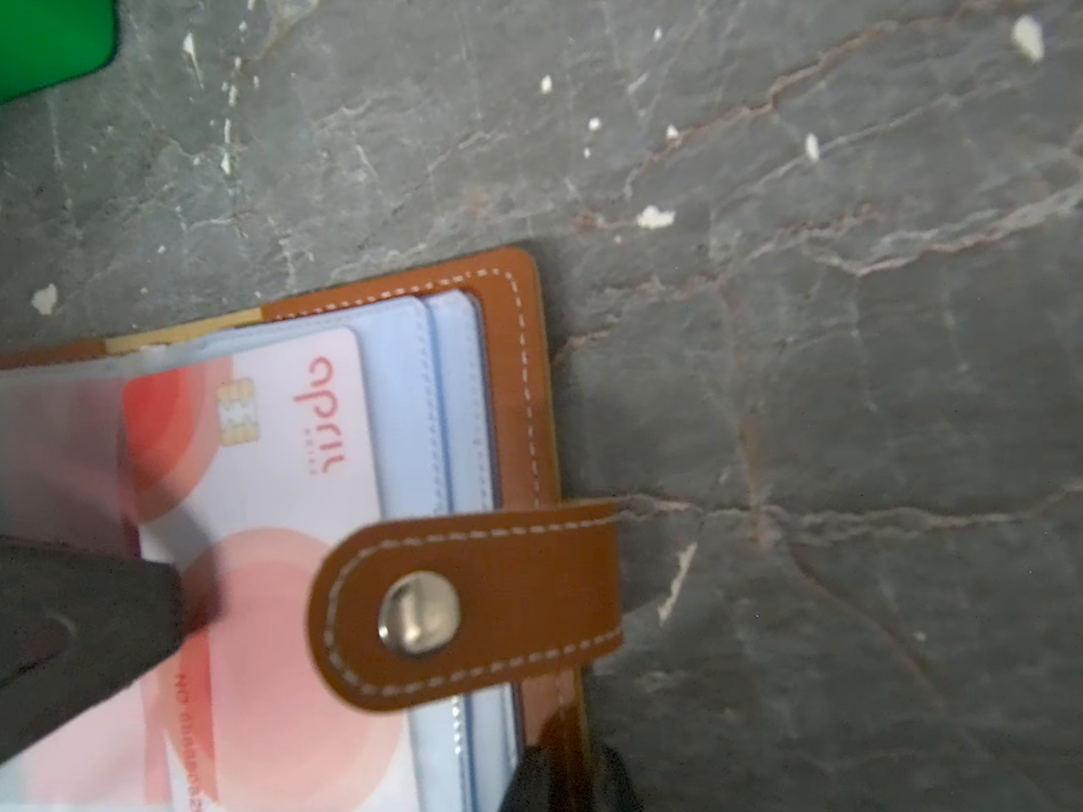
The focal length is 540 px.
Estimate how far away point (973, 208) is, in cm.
8.3
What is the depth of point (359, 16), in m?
0.107
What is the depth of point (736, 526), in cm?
9.2
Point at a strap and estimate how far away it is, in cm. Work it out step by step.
Location: (503, 599)
Endpoints: (306, 628), (618, 590)
Apparent span = √((618 − 306)² + (628 − 590)²) = 314 px
Real span ≈ 4.5 cm
Depth = focal length × real span ÷ apparent span = 540 × 4.5 ÷ 314 = 7.7 cm
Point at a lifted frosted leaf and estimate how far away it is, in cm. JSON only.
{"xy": [20, 449], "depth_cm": 11.8}
